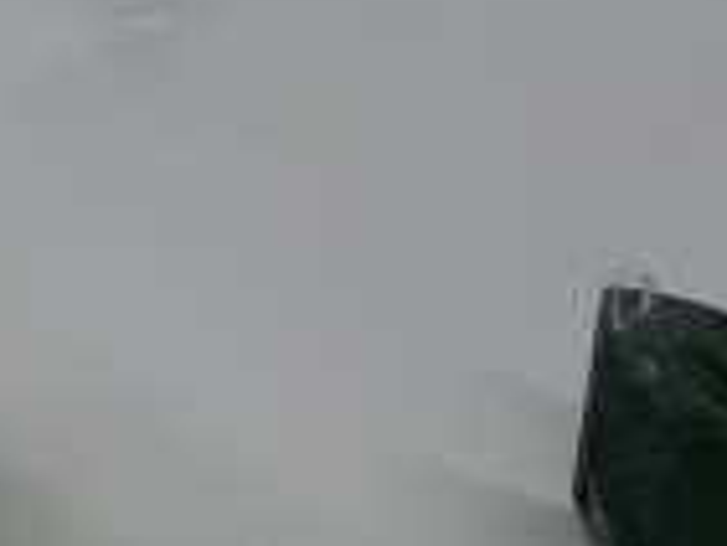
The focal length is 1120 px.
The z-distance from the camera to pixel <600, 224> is 157 millimetres.
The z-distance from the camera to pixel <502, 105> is 190 millimetres.
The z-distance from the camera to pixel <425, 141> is 177 millimetres.
